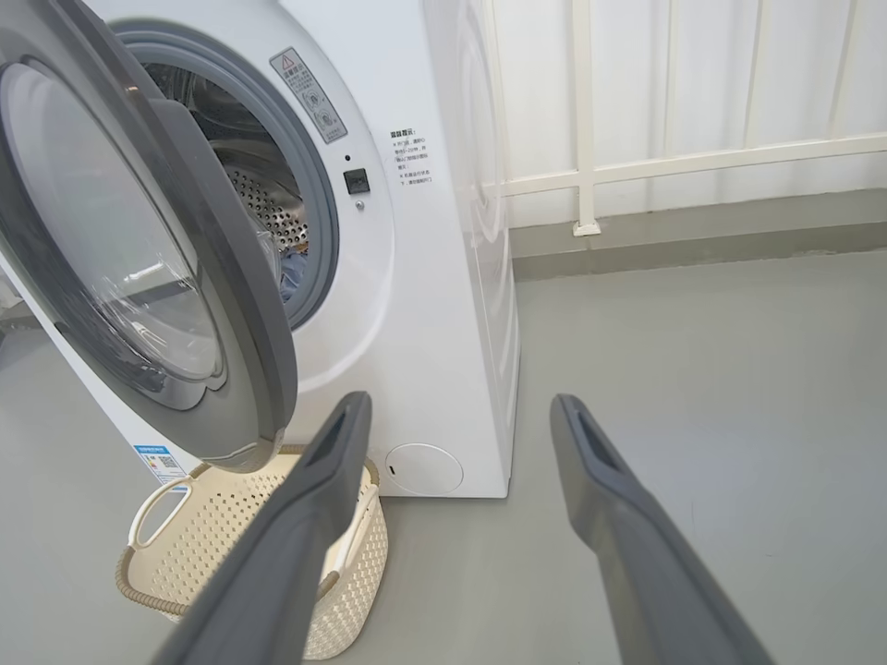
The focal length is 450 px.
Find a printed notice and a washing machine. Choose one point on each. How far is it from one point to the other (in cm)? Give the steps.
Printed notice: at (412, 158), depth ≈ 38.9 cm
Washing machine: at (145, 126), depth ≈ 22.4 cm
Difference across the image ≈ 13.1 cm
Depth difference = 38.9 - 22.4 = 16.5 cm
Distance = sqrt(difference across the image^2 + depth difference^2) = sqrt(13.1^2 + 16.5^2) = 21.1 cm
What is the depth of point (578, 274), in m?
1.190
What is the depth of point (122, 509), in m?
0.754
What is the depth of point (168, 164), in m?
0.230
